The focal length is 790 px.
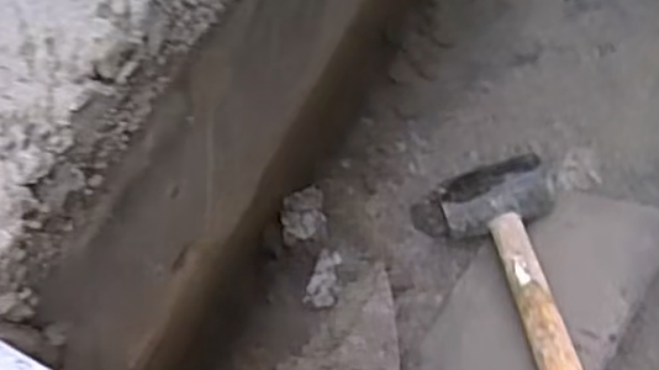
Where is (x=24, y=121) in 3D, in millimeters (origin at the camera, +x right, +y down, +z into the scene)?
(-96, -20, 242)

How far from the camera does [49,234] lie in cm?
25.3

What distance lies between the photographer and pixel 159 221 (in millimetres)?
382

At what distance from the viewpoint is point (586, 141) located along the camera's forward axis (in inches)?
34.74

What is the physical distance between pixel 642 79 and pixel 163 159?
72.2cm

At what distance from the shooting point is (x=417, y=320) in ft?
2.564

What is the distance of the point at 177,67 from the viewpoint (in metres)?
0.288

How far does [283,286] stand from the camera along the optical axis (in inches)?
30.25

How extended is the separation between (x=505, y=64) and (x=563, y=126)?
0.303 feet

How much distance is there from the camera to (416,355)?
2.489 ft

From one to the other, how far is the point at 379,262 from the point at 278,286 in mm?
101

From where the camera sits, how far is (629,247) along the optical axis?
0.757 metres

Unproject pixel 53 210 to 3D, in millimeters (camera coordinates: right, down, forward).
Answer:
(-90, 8, 249)

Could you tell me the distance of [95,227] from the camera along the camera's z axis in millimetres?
289

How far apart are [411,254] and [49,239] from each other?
0.589m

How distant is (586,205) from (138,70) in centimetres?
60.6

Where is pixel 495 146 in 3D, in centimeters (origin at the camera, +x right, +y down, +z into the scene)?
(16.7, -3.8, 85.9)

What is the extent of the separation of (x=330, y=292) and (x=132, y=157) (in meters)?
0.498

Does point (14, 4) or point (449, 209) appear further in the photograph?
point (449, 209)
